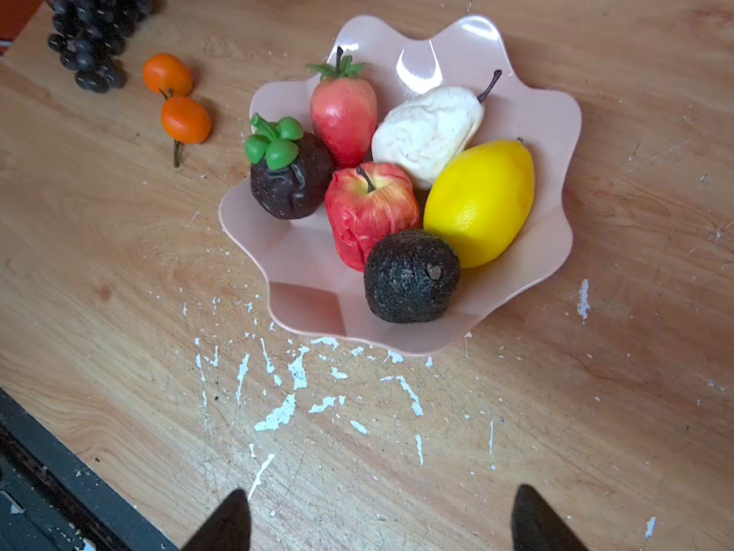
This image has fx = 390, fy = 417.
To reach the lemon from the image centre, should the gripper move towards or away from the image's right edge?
towards

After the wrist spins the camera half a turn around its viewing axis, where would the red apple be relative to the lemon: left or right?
right

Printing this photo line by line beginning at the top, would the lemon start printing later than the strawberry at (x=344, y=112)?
yes

